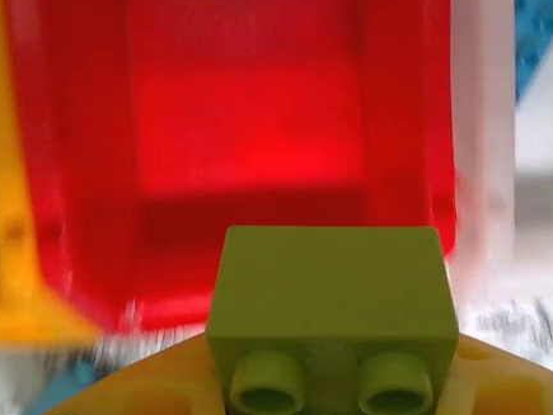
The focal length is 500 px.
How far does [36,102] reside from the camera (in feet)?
0.44

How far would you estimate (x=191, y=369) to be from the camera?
0.08 metres

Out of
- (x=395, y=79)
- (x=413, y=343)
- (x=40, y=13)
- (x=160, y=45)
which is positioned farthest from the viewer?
(x=160, y=45)

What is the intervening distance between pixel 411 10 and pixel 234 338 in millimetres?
120

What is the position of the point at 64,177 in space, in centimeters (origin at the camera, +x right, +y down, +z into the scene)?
(-5.8, -0.9, 14.1)

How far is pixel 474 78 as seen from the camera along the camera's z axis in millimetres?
140

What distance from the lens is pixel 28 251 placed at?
0.14 meters

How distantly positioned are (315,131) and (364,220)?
0.149 ft

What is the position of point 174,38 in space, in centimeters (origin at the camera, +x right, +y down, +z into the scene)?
(-4.2, -7.0, 20.4)

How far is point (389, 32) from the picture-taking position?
0.542 ft

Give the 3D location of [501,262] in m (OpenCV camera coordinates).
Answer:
(0.071, 0.017, 0.152)

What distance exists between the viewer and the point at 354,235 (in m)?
0.07

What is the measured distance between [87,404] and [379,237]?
46 mm

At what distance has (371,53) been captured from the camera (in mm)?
189

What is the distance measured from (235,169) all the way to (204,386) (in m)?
0.15

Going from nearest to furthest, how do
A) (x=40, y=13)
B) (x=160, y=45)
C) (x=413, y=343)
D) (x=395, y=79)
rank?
(x=413, y=343), (x=40, y=13), (x=395, y=79), (x=160, y=45)

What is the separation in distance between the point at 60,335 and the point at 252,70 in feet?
0.42

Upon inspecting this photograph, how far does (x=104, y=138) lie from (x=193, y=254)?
0.203ft

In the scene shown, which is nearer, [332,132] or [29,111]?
[29,111]

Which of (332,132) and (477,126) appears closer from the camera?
(477,126)

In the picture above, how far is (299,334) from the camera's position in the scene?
2.41 inches

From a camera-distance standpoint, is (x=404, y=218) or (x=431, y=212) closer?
(x=431, y=212)

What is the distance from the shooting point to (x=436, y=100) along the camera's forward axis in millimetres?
139
